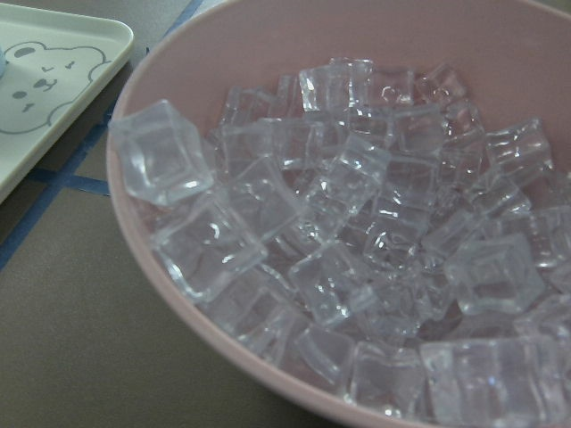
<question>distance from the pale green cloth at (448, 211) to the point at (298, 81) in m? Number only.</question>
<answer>Not in view.</answer>
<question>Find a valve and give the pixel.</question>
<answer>Not in view.</answer>
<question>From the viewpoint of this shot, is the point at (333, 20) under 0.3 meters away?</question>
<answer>Yes.</answer>
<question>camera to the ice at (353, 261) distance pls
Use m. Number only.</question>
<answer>0.146</answer>
